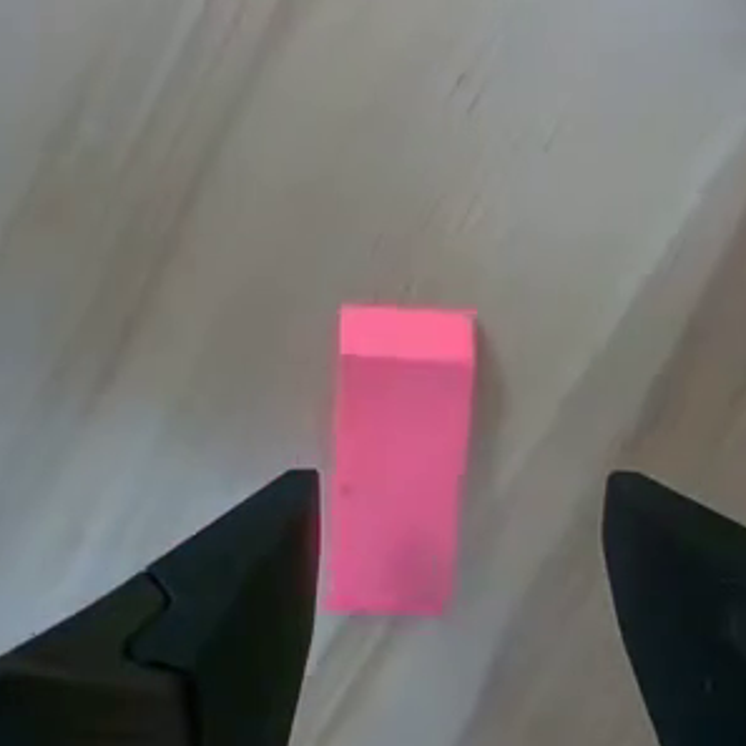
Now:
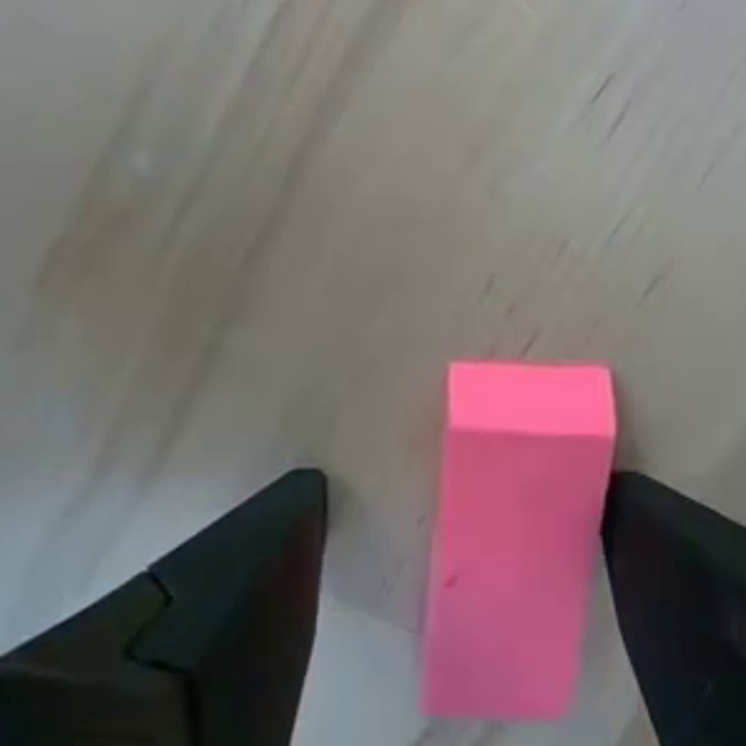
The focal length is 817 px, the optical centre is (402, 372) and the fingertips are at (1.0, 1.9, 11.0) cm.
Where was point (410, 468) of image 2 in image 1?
[309, 393]
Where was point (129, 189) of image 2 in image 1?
[79, 155]
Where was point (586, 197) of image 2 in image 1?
[448, 169]
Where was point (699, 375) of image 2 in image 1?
[545, 321]
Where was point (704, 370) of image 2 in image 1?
[549, 317]
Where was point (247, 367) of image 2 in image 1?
[175, 311]
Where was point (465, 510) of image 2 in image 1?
[354, 424]
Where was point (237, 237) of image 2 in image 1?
[167, 200]
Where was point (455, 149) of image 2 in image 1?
[346, 123]
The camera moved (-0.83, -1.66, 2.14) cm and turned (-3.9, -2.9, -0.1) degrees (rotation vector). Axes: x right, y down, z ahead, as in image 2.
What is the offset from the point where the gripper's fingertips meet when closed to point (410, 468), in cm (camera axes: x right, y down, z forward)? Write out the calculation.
Same point in image 1: (309, 393)
Lens distortion: small
With the camera's turn undone = (309, 393) rotated by (3.9, 2.9, 0.1) degrees = (351, 337)
Parallax in y = 337 − 468 = -131 px
Pixels from centre = 337 − 372 = -35 px
Depth = (focal length × move down − pixels from centre × move ahead) / parallax = (817 × (-1.66) − (-35) × 2.14) / (-131) = (-1356.22 − (-74.9)) / (-131) = -1281.32 / (-131) = 9.8 cm
Right of the camera = (x − centre x) × depth / focal length = (410 − 402) × 9.8 / 817 = 0.1 cm
Down from the camera = (y − centre y) × depth / focal length = (468 − 372) × 9.8 / 817 = 1.2 cm
From the fingertips = (right, down, depth) − fingertips = (0.1, 1.2, 9.8) − (1.0, 1.9, 11.0) = (-0.9, -0.7, -1.2) cm
Between the fingers? maybe
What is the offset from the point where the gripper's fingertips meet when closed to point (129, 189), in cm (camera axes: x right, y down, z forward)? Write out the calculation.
Same point in image 1: (79, 155)
Lens distortion: small
With the camera's turn undone = (79, 155) rotated by (3.9, 2.9, 0.1) degrees = (120, 98)
Parallax in y = 98 − 189 = -91 px
Pixels from centre = 98 − 372 = -274 px
Depth = (focal length × move down − pixels from centre × move ahead) / parallax = (817 × (-1.66) − (-274) × 2.14) / (-91) = (-1356.22 − (-586.36)) / (-91) = -769.86 / (-91) = 8.5 cm
Right of the camera = (x − centre x) × depth / focal length = (129 − 402) × 8.5 / 817 = -2.8 cm
Down from the camera = (y − centre y) × depth / focal length = (189 − 372) × 8.5 / 817 = -1.9 cm
From the fingertips = (right, down, depth) − fingertips = (-2.8, -1.9, 8.5) − (1.0, 1.9, 11.0) = (-3.8, -3.8, -2.5) cm
Between the fingers? no
